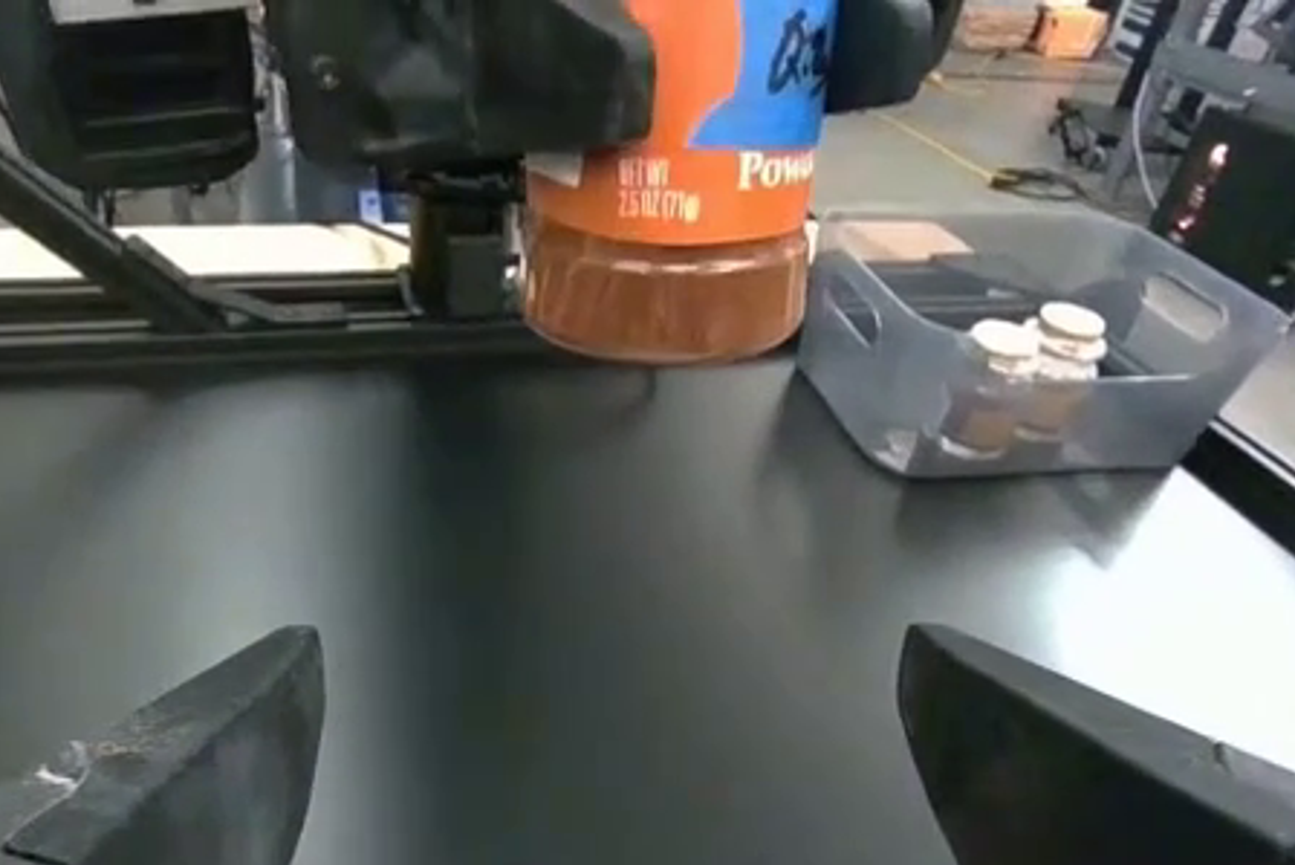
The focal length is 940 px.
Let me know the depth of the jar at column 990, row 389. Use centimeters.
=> 42.9 cm
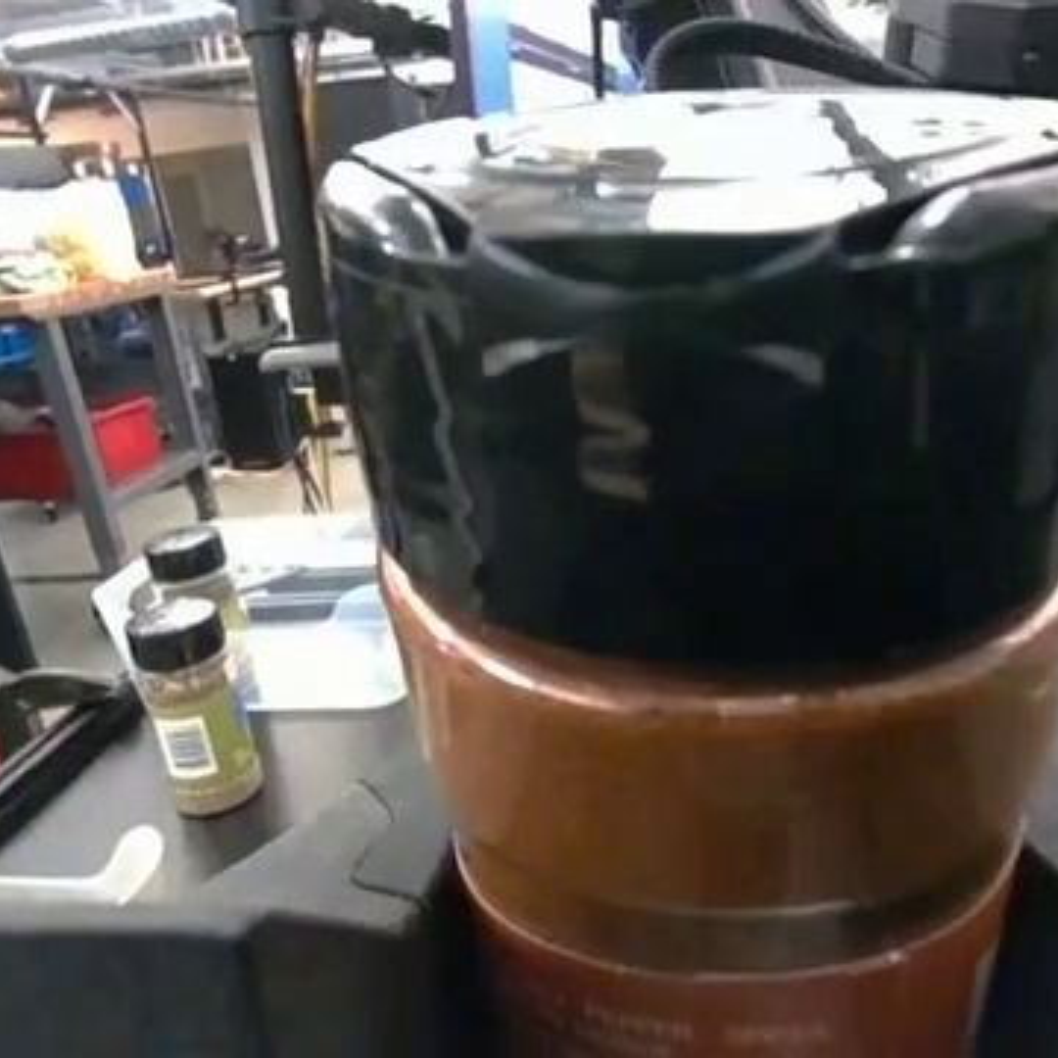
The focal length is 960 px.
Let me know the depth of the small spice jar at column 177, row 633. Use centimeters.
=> 45.9 cm
